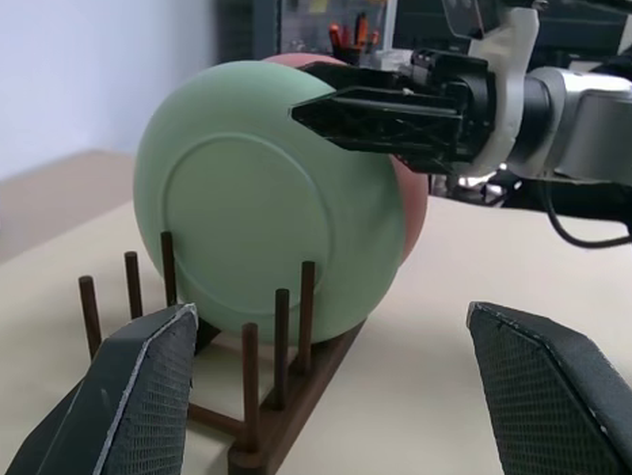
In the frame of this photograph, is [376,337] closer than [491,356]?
No

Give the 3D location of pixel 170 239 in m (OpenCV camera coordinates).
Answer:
(-0.093, 0.002, 0.339)

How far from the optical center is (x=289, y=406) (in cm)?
31.2

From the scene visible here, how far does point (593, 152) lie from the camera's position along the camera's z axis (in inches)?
12.34

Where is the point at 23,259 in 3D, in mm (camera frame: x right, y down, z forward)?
(-287, 22, 511)

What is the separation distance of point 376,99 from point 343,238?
7.8 cm

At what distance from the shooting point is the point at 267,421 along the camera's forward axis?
0.300 m

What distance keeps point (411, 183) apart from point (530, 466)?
280 millimetres

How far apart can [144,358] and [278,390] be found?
24.9 centimetres

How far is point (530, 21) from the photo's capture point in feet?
0.912

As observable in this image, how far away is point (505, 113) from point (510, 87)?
0.013m

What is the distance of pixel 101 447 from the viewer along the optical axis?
0.191 ft

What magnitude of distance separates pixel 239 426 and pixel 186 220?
0.425ft

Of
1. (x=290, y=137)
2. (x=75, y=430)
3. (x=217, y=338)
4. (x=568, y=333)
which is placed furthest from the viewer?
(x=217, y=338)

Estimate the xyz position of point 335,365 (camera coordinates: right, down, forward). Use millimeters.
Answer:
(14, 89, 370)

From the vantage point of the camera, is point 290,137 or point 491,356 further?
point 290,137

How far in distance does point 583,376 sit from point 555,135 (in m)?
0.274

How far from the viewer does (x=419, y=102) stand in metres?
0.267

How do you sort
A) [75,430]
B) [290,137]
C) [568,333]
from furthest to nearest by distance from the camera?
[290,137], [568,333], [75,430]

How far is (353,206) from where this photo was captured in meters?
0.299

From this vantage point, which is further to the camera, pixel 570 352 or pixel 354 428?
pixel 354 428

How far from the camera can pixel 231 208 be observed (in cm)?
32.1

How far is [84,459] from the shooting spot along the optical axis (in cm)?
5.7
